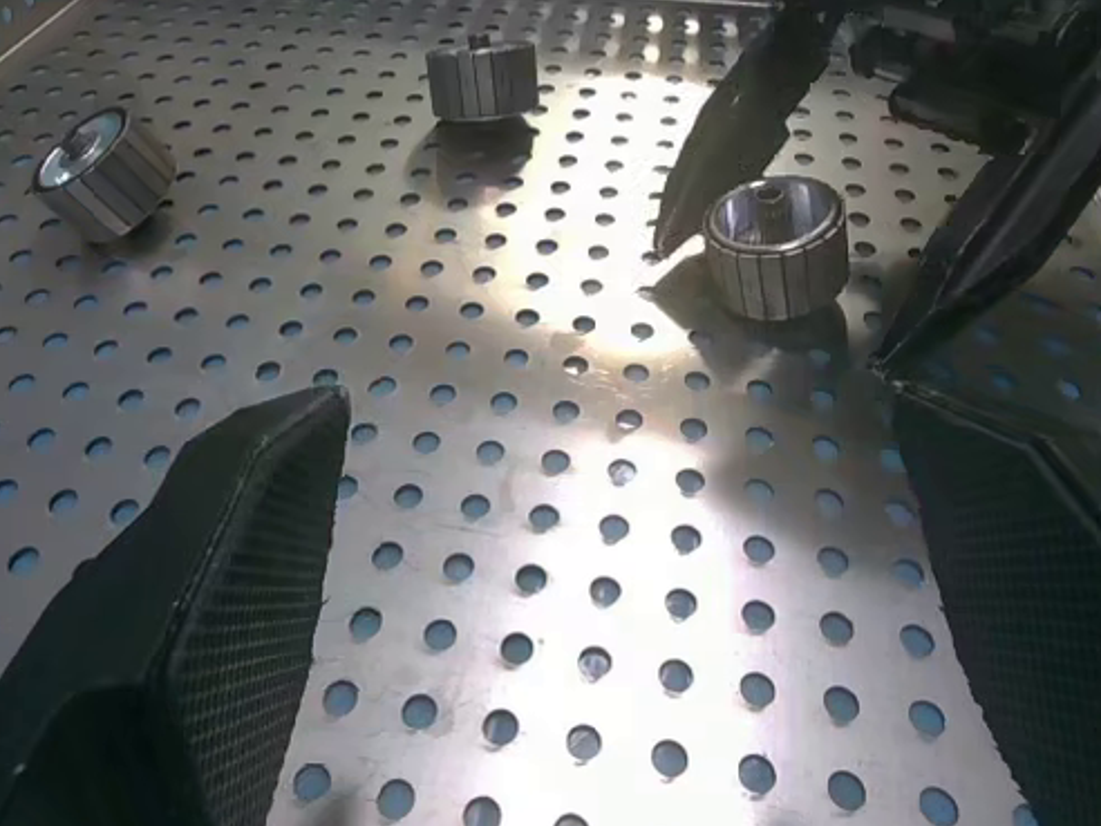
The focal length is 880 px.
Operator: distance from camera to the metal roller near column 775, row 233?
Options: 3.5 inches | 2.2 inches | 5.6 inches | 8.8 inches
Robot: 8.8 inches
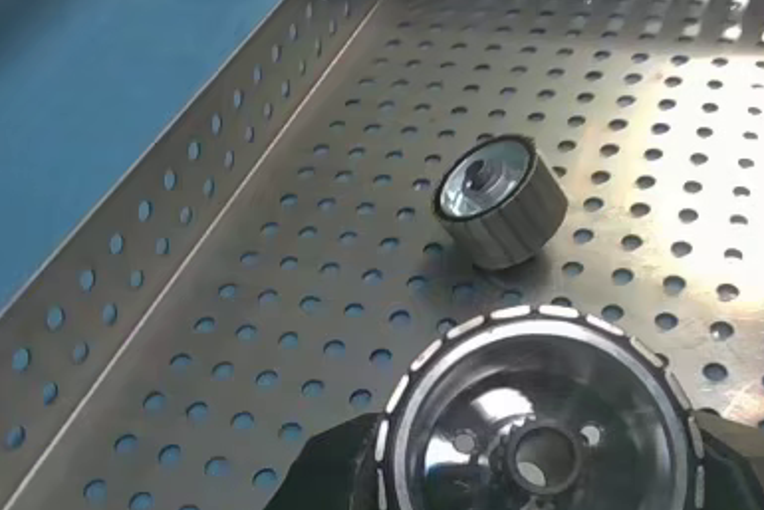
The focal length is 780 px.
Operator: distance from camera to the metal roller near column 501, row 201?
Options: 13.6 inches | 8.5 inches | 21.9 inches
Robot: 8.5 inches
